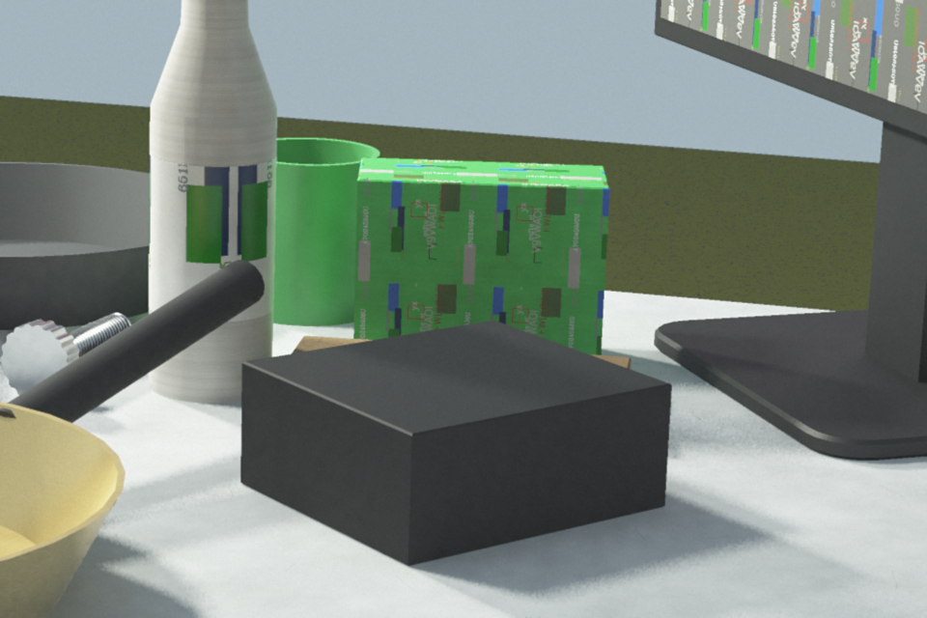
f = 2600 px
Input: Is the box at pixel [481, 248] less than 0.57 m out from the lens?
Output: no
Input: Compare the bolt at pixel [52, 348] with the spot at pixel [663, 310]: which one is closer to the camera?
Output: the bolt at pixel [52, 348]
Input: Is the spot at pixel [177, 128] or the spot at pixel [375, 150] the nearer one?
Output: the spot at pixel [177, 128]
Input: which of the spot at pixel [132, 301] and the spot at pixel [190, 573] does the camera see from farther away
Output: the spot at pixel [132, 301]
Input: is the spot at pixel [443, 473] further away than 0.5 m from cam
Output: yes
